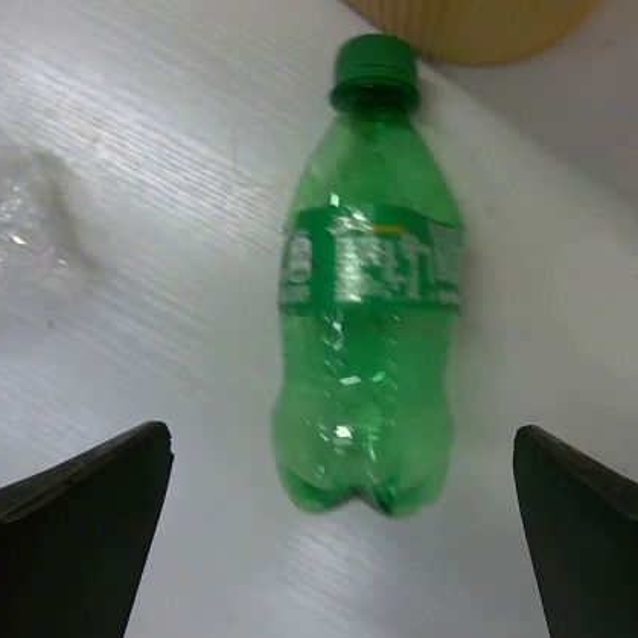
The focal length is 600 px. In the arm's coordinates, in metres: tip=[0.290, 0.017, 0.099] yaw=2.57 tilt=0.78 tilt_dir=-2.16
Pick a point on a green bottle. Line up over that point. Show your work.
Green bottle: pixel (373, 247)
Spot straight below the gripper: (342, 411)
Gap right in the picture ≈ 0.009 m
Gap up in the picture ≈ 0.050 m
Picture right, in the arm's axes = (cos(yaw), sin(yaw)) = (cos(2.57), sin(2.57)) = (-0.841, 0.541)
Picture up, in the arm's axes = (-sin(yaw), cos(yaw)) = (-0.541, -0.841)
Move = gap right × picture right + gap up × picture up = 0.009 × (-0.841, 0.541) + 0.050 × (-0.541, -0.841) = (-0.035, -0.037) m
Goal = tip + move = (0.290, 0.017) + (-0.035, -0.037) = (0.255, -0.020) m
Length of the move = √((-0.035)² + (-0.037)²) = 0.051 m
Lined up to begin with (within 0.02 m)? 0.051 ≥ 0.02, so no
